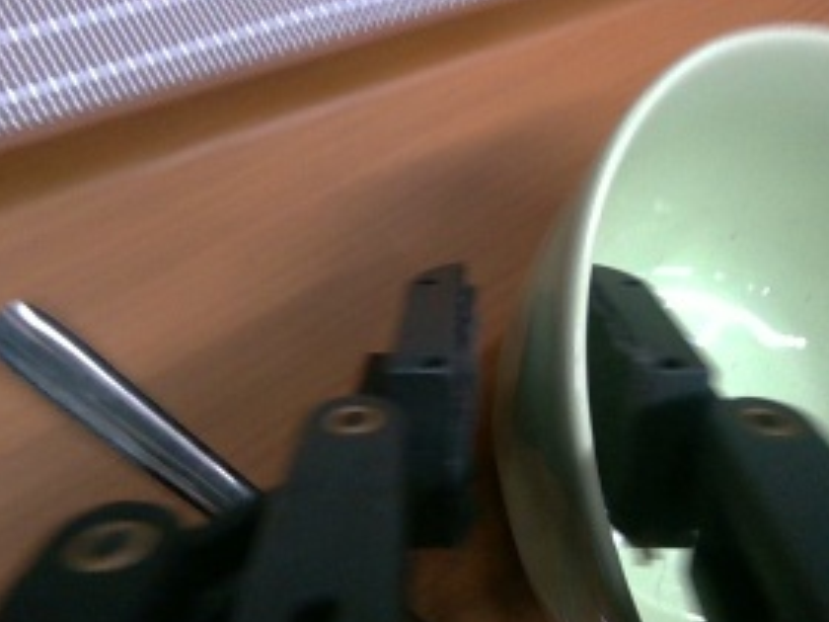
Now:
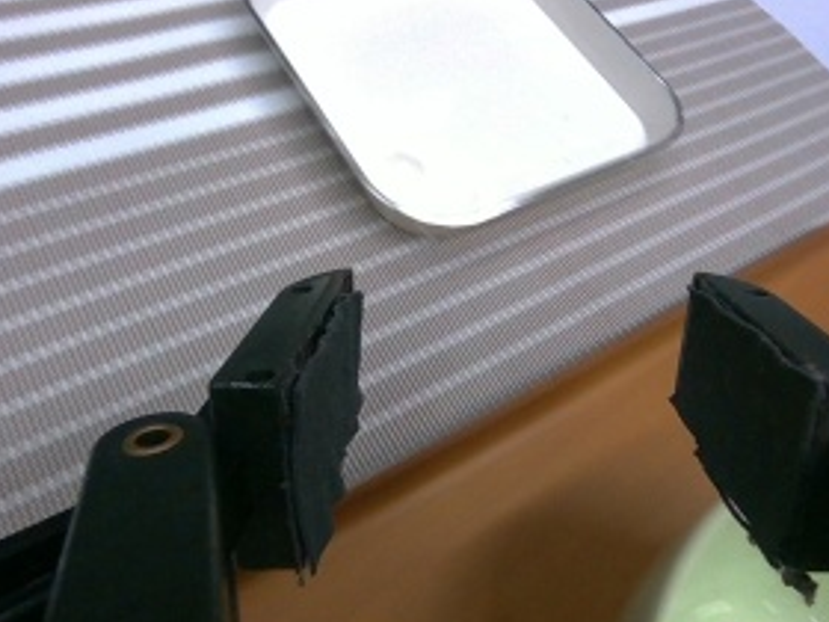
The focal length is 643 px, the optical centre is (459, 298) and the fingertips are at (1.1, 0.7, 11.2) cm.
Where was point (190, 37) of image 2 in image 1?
out of view
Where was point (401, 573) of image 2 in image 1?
[252, 212]
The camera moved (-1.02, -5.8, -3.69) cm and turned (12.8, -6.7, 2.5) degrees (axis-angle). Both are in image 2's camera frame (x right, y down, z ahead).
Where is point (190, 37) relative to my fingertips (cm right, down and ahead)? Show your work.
Same point in image 1: out of view, so can't triangulate
Depth ≈ 25.5 cm
Right of the camera ≈ -10.7 cm
Down from the camera ≈ -10.5 cm
Offset = (right, down, depth) − fingertips = (-10.7, -10.5, 25.5) − (1.1, 0.7, 11.2) = (-11.8, -11.2, 14.3) cm
Between the fingers? no
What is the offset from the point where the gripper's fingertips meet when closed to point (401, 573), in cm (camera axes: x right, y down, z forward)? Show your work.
Same point in image 1: (252, 212)
Lens distortion: small
Without the rotation = (252, 212) rotated by (-12.8, 6.7, -2.5) degrees = (333, 364)
Shift in y = 364 − 573 = -209 px
Pixels from centre = 364 − 298 = 66 px
Depth = (focal length × move down − pixels from centre × move ahead) ÷ shift = (643 × (-5.8) − 66 × (-3.69)) ÷ (-209) = (-3729.4 − (-243.54)) ÷ (-209) = -3485.86 ÷ (-209) = 16.7 cm
Right of the camera = (x − centre x) × depth ÷ focal length = (401 − 459) × 16.7 ÷ 643 = -1.5 cm
Down from the camera = (y − centre y) × depth ÷ focal length = (573 − 298) × 16.7 ÷ 643 = 7.1 cm
Offset = (right, down, depth) − fingertips = (-1.5, 7.1, 16.7) − (1.1, 0.7, 11.2) = (-2.6, 6.4, 5.5) cm
Between the fingers? no
